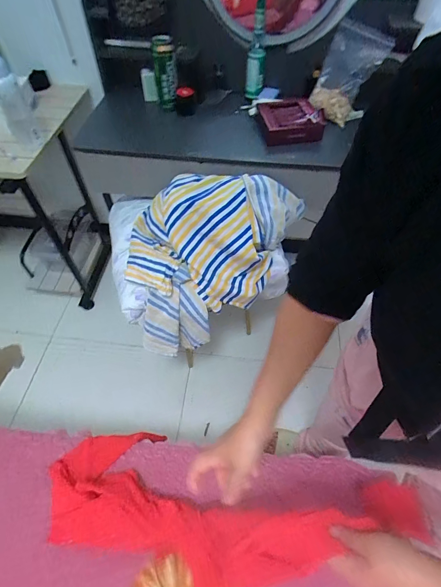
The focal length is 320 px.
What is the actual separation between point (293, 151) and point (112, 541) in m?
0.930

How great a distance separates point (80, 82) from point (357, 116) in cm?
101.5

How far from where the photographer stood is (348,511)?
0.567 m

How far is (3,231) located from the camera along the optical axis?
1624 millimetres

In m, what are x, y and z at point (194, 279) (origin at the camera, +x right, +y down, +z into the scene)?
(-0.066, -0.035, 0.815)

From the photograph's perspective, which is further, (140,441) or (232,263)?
(232,263)

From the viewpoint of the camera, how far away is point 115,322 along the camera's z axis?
1474 millimetres

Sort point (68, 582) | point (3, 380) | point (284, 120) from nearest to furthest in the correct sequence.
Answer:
point (68, 582), point (284, 120), point (3, 380)

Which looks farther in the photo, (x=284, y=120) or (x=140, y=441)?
(x=284, y=120)

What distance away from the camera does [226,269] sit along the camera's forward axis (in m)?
0.804

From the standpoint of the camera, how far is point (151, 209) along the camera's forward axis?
2.953ft

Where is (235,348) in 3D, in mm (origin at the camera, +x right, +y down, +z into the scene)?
(64, 228, 1327)

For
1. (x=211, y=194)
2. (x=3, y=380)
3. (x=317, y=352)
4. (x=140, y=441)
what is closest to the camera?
(x=317, y=352)

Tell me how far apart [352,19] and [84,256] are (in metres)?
1.390

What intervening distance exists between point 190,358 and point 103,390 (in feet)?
1.325

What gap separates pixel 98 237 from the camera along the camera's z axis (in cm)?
165.0

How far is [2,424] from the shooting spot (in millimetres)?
1205

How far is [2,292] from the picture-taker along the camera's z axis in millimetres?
1402

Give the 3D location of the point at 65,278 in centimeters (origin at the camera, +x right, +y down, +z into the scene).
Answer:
(-71.4, -6.9, 147.1)

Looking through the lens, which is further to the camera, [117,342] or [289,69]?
[117,342]

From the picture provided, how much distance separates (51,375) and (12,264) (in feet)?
1.689

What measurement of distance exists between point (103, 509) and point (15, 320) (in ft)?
3.785

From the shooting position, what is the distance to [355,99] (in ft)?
2.981
